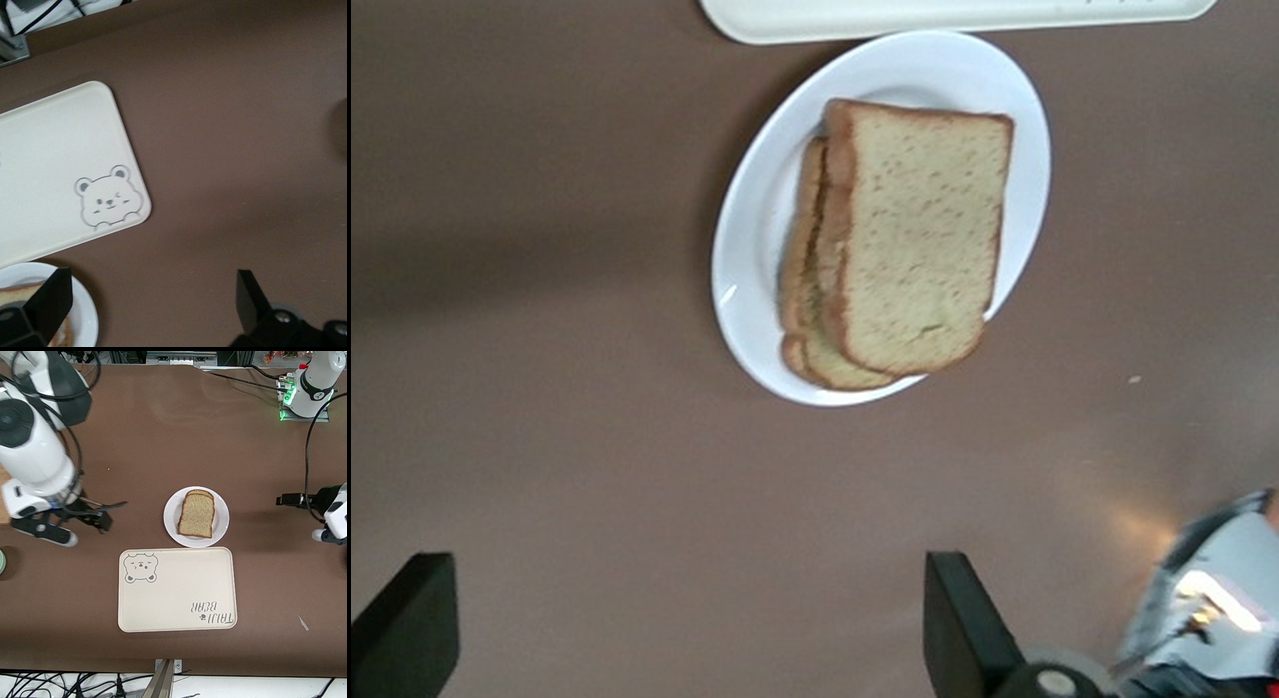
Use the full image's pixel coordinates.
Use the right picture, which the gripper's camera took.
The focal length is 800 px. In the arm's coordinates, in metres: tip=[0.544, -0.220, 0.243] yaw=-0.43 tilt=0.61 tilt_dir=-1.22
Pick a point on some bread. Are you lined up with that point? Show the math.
Bread: at (915, 236)
Going straight down, the gripper lands at: (475, 173)
Offset right in the image ≈ 0.205 m
Offset up in the image ≈ -0.056 m
Image right, in the arm's axes = (cos(yaw), sin(yaw)) = (cos(-0.43), sin(-0.43)) = (0.909, -0.417)
Image up, in the arm's axes = (-sin(yaw), cos(yaw)) = (0.417, 0.909)
Move = offset right × image right + offset up × image up = 0.205 × (0.909, -0.417) + (-0.056) × (0.417, 0.909) = (0.163, -0.136) m
Target = tip + move = (0.544, -0.220) + (0.163, -0.136) = (0.707, -0.356) m
Distance to move = √(0.163² + (-0.136)²) = 0.212 m
Lined up (within 0.02 m)? 0.212 ≥ 0.02, so no
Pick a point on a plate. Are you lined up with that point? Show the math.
Plate: at (751, 248)
Going straight down, the gripper lands at: (475, 173)
Offset right in the image ≈ 0.131 m
Offset up in the image ≈ -0.065 m
Image right, in the arm's axes = (cos(yaw), sin(yaw)) = (cos(-0.43), sin(-0.43)) = (0.909, -0.417)
Image up, in the arm's axes = (-sin(yaw), cos(yaw)) = (0.417, 0.909)
Move = offset right × image right + offset up × image up = 0.131 × (0.909, -0.417) + (-0.065) × (0.417, 0.909) = (0.092, -0.114) m
Target = tip + move = (0.544, -0.220) + (0.092, -0.114) = (0.636, -0.334) m
Distance to move = √(0.092² + (-0.114)²) = 0.146 m
Lined up (within 0.02 m)? 0.146 ≥ 0.02, so no
